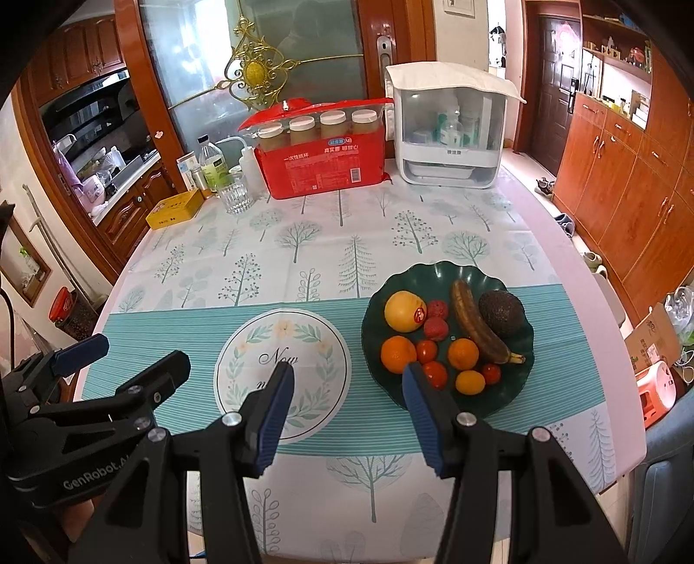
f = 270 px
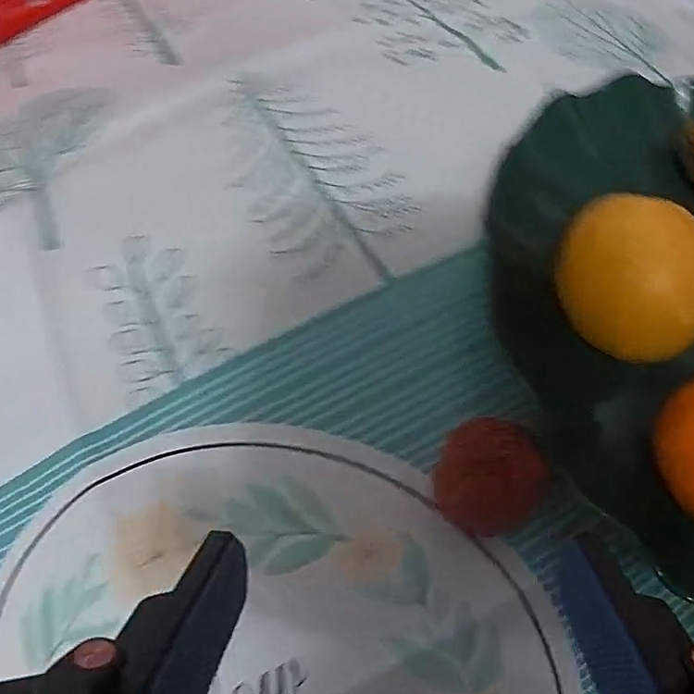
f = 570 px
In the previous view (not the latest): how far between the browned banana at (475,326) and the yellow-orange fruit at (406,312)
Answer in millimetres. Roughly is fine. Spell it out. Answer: Ninety-three millimetres.
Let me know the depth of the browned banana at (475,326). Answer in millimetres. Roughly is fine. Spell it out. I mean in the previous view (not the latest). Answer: Three hundred ten millimetres.
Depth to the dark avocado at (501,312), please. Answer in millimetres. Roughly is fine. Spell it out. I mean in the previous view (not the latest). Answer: Three hundred two millimetres.
